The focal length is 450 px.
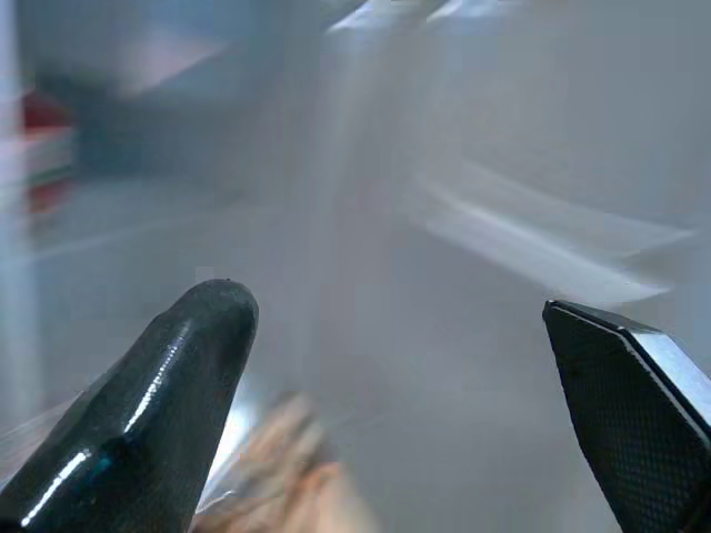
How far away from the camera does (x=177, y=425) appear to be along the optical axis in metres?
0.065

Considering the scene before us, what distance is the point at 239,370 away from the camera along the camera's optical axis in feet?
0.307

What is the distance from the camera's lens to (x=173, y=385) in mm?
65

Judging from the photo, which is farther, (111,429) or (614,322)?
(614,322)

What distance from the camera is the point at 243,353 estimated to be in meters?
0.096

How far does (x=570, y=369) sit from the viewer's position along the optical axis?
0.299 ft

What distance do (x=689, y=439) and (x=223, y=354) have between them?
0.073 metres

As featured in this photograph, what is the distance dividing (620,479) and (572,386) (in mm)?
20

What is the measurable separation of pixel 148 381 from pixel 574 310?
80mm

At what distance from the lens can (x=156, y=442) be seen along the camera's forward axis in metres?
0.060

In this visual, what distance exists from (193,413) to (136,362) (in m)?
0.012

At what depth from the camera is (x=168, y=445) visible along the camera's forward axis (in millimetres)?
63

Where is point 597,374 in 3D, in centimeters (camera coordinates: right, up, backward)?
(4.3, -2.0, -8.2)

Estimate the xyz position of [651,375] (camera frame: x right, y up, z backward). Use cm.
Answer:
(4.4, -1.7, -6.8)

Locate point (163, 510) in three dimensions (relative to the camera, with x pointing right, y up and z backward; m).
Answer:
(-0.028, -0.036, -0.065)

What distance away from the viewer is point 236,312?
3.49 inches

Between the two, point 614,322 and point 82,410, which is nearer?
point 82,410

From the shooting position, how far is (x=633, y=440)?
0.234 feet
